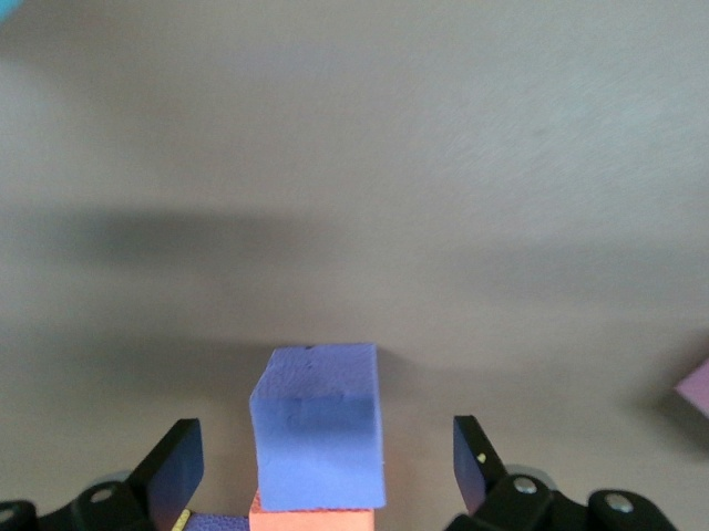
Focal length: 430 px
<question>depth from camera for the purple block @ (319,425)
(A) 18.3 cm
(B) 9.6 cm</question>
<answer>A</answer>
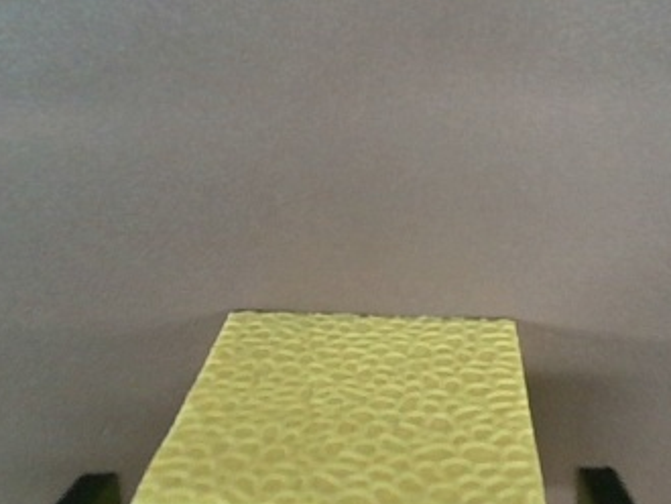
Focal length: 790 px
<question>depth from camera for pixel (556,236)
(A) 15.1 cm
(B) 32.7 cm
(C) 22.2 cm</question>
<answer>A</answer>
